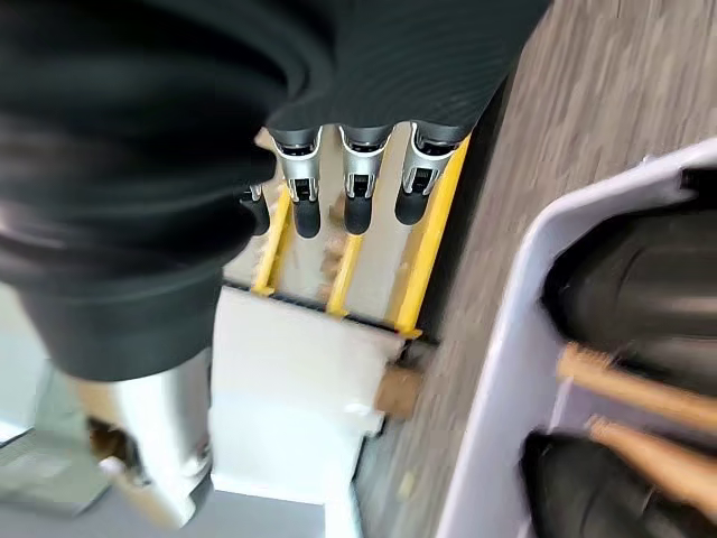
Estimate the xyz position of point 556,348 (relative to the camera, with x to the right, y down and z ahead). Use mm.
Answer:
(242, 68, 401)

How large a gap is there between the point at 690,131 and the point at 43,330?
0.855 m

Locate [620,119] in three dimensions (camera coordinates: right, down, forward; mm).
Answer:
(571, -344, 725)

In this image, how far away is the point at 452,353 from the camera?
112.6 cm

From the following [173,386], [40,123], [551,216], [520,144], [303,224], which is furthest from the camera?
[520,144]

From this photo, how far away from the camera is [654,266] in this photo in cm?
29.6

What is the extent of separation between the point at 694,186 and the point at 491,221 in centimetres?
84.5

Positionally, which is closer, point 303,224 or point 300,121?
point 300,121

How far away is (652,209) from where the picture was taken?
0.315 meters

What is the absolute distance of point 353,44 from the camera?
60 mm

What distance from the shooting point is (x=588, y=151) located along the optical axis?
0.785 metres

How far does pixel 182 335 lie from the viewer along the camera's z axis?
0.230 feet

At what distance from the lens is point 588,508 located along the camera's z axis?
315 millimetres

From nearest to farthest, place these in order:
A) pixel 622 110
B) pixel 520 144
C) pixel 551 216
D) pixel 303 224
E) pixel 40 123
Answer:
1. pixel 40 123
2. pixel 303 224
3. pixel 551 216
4. pixel 622 110
5. pixel 520 144

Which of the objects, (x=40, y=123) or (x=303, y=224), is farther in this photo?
(x=303, y=224)

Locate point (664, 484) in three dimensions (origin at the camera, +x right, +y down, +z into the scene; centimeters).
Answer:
(23.1, 14.1, 25.0)

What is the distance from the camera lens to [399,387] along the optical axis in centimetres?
134.6

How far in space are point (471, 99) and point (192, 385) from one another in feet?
0.297

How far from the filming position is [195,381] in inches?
3.15

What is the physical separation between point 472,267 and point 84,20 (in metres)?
1.180

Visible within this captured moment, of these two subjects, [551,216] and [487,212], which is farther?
[487,212]

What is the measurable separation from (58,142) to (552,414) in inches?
18.65

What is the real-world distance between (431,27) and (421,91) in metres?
0.016
